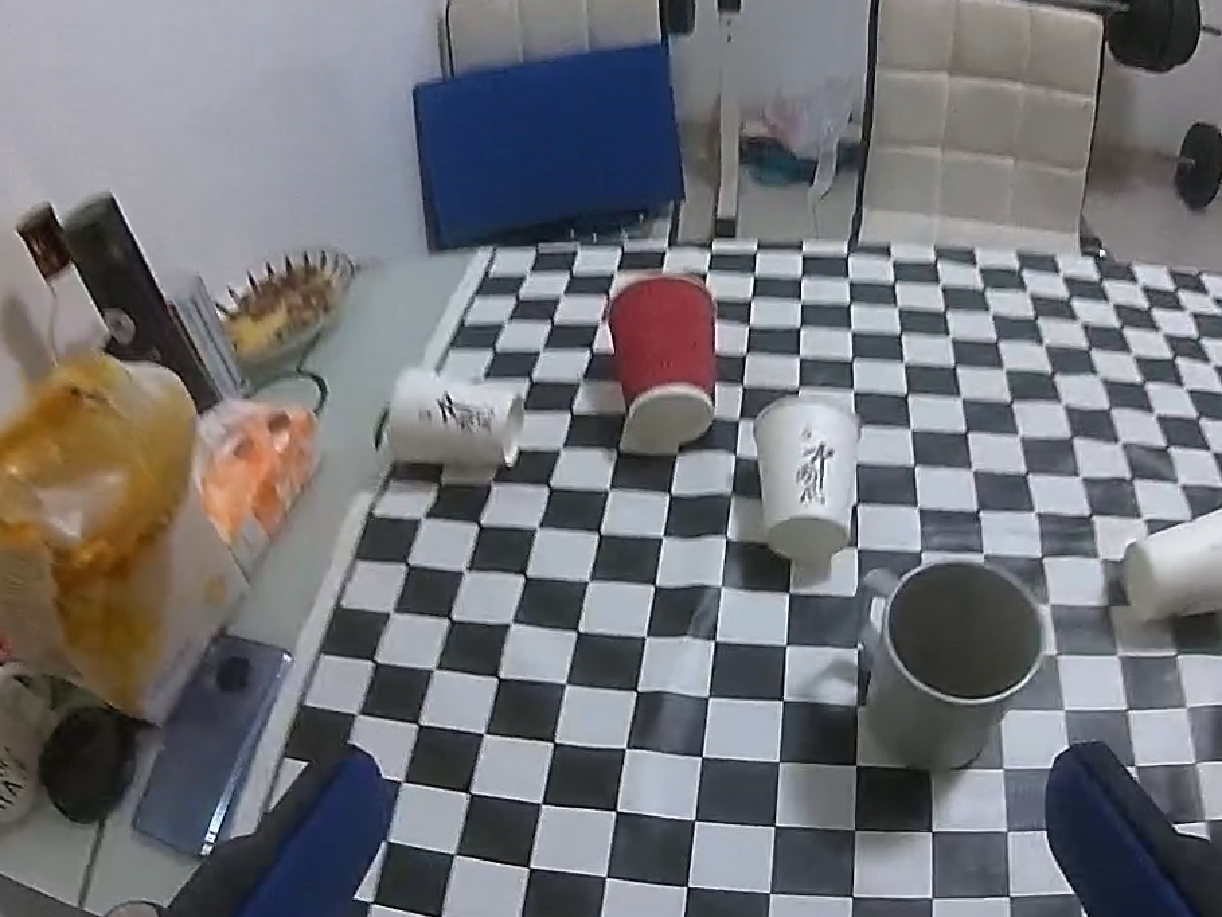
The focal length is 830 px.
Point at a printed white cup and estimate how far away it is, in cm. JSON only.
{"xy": [461, 424], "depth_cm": 58.9}
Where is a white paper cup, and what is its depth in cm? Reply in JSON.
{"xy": [805, 436], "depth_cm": 54.5}
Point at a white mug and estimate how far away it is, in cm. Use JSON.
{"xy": [955, 642], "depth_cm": 44.5}
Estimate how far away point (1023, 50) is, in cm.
116.6
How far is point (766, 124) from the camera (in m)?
2.310
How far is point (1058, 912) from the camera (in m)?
0.397
